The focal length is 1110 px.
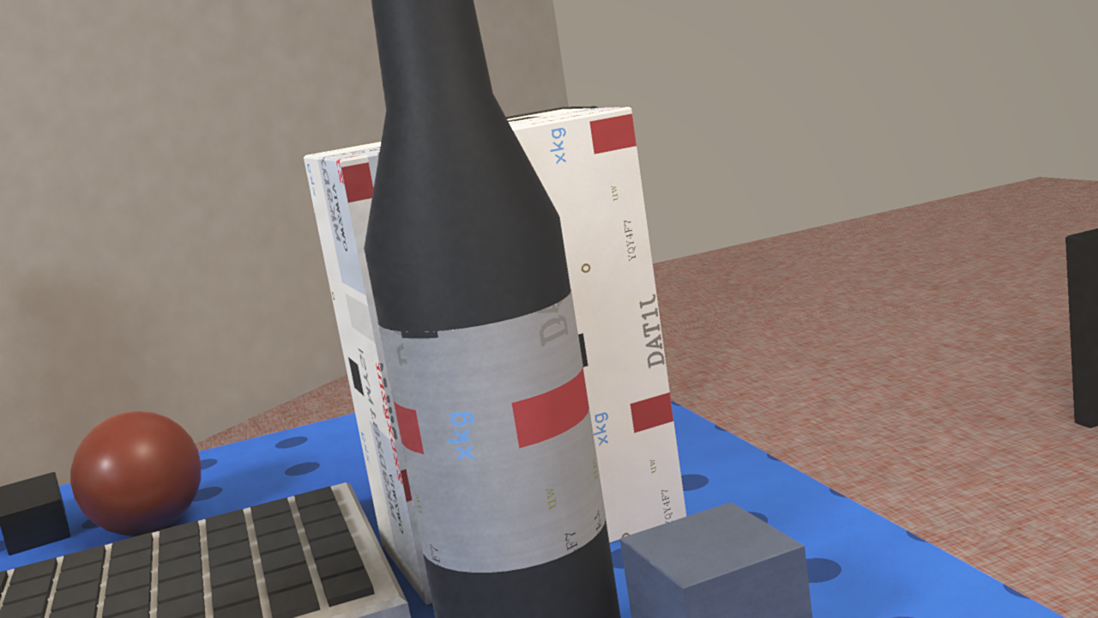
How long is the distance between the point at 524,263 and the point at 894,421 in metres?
2.701

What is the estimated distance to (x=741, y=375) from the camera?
11.197 ft

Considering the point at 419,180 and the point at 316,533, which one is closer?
the point at 419,180

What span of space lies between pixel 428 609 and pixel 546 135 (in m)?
0.175

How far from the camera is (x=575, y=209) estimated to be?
1.314 feet

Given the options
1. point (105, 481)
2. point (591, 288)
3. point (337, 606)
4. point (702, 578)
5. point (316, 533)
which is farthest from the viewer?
point (105, 481)

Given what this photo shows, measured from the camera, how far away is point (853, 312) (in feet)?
12.837

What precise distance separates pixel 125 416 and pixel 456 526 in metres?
0.239

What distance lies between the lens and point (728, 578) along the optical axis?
12.12 inches

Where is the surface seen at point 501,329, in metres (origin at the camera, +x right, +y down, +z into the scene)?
(-0.013, 0.006, 0.313)

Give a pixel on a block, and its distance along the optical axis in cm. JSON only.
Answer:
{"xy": [33, 513], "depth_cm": 51.4}

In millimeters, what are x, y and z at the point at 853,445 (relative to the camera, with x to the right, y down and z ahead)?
(750, 338, 2731)

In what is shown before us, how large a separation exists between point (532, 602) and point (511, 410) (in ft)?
0.198

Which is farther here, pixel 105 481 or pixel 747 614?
pixel 105 481

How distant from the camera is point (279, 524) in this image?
0.454 metres

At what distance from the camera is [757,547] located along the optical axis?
31.9 centimetres

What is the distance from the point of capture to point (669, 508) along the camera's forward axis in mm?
436

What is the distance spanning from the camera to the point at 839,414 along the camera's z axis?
2.959m
